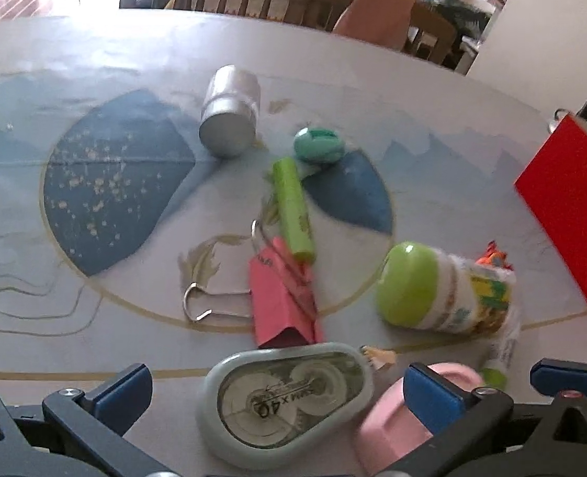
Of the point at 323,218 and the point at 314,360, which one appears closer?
the point at 314,360

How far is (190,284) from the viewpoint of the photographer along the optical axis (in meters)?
0.191

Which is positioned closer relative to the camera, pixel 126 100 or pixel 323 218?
pixel 323 218

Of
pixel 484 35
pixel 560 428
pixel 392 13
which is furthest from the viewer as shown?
pixel 484 35

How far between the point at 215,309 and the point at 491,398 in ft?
0.439

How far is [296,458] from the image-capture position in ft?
0.487

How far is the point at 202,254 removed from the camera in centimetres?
20.5

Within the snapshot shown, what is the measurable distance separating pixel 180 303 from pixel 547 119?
2.618 ft

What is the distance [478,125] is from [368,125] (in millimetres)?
211

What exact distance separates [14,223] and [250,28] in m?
0.387

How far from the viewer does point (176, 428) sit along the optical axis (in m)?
0.143

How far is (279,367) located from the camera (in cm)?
16.2

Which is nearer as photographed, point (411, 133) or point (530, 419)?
point (530, 419)

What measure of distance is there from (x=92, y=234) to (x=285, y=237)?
0.352 feet

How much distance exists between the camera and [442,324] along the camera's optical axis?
0.189 metres

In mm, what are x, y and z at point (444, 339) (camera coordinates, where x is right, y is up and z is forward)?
(89, -58, 213)

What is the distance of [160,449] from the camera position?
135 mm

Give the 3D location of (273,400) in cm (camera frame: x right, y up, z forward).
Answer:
(-0.8, -6.6, 15.1)

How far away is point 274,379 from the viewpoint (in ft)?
0.515

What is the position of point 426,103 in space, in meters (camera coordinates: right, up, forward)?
(0.163, 0.168, 0.443)

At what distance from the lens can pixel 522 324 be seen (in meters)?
0.244

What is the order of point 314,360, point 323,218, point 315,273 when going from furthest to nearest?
point 323,218
point 315,273
point 314,360

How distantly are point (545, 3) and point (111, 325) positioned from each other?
4.087 ft
